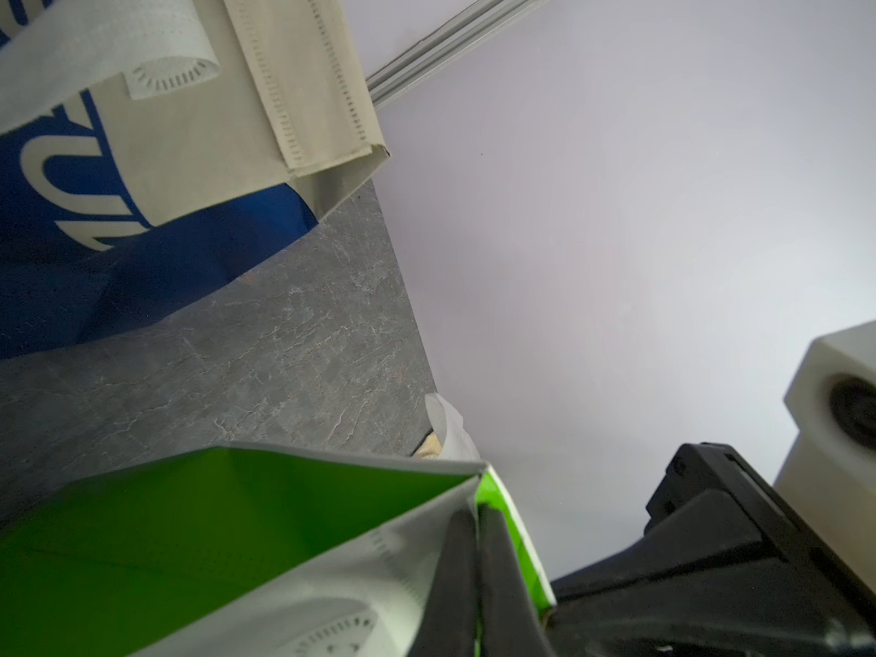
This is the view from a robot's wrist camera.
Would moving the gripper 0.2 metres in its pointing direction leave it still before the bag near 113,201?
no
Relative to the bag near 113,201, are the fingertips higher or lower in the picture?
The fingertips are lower in the picture.
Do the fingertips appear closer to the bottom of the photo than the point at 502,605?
No.
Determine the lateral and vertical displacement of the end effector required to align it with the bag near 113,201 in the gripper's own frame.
The gripper should go 12.2 centimetres to the left and 6.6 centimetres up.
